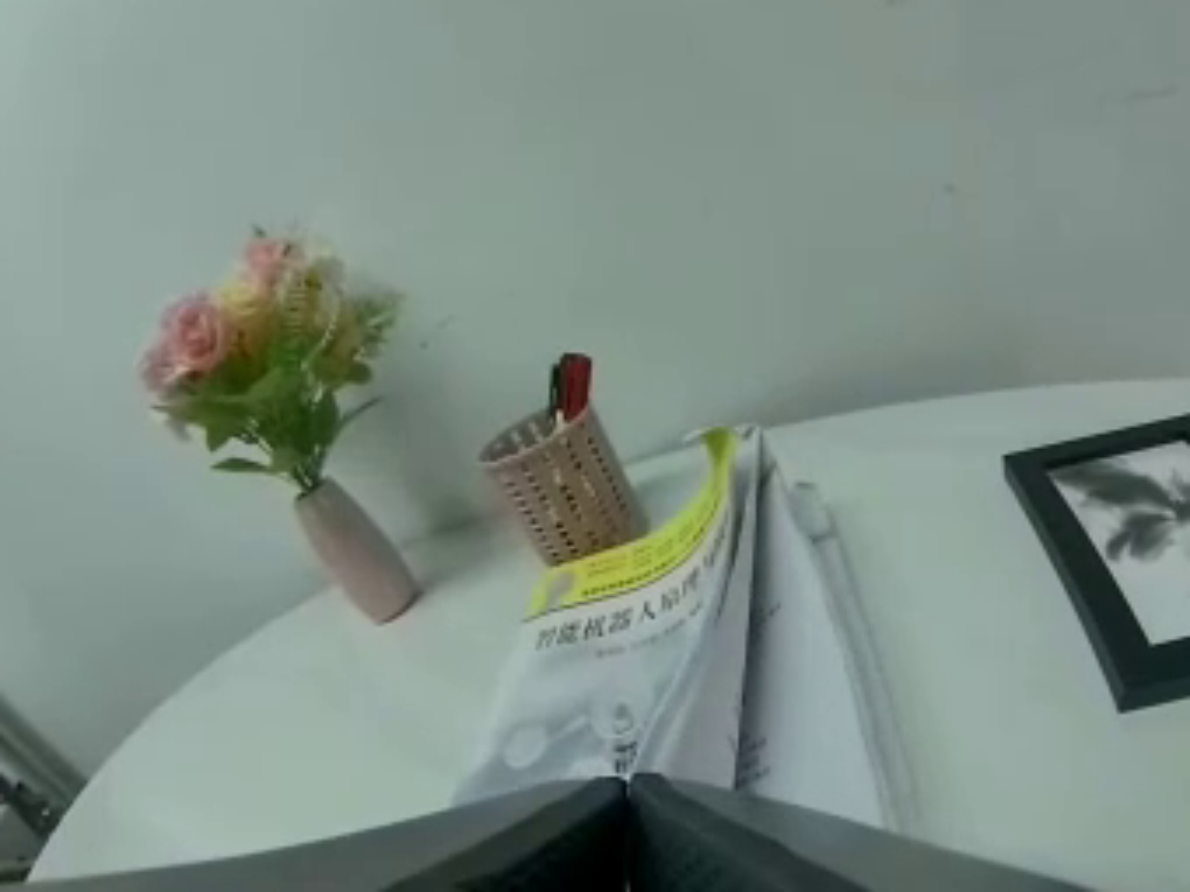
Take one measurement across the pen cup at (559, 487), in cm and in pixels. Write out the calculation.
True size ~ 7.5 cm
Edge pixels: (514, 510), (614, 460)
Size in pixels = sqrt((614 - 514)**2 + (510 - 460)**2) = 112 px
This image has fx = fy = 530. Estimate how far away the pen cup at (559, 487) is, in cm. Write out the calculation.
Distance from the camera = focal length * true size / size in pixels = 530 * 7.5 / 112 = 35.5 cm
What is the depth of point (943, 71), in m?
0.290
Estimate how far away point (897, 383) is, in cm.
41.8
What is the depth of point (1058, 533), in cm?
19.7
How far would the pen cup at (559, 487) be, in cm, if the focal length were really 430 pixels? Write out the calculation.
Distance from the camera = focal length * true size / size in pixels = 430 * 7.5 / 112 = 28.8 cm
